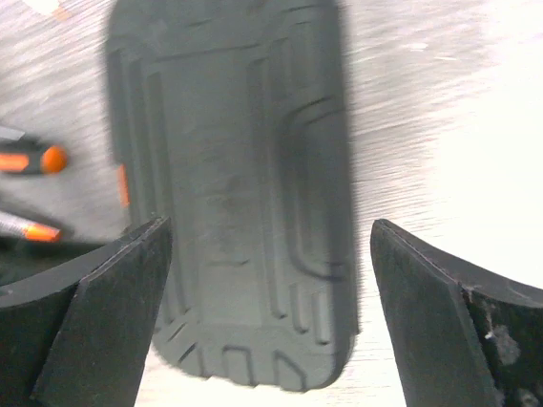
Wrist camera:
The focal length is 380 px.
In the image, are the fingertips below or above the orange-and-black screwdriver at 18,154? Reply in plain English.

In the image, the fingertips are below the orange-and-black screwdriver at 18,154.

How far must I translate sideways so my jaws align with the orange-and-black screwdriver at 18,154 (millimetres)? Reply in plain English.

The left/right gap between the gripper fingers and the orange-and-black screwdriver at 18,154 measures 202 millimetres left.

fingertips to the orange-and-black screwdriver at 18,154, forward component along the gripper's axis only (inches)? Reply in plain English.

The fingertips would come level with the orange-and-black screwdriver at 18,154 after a forward move of 5 inches.

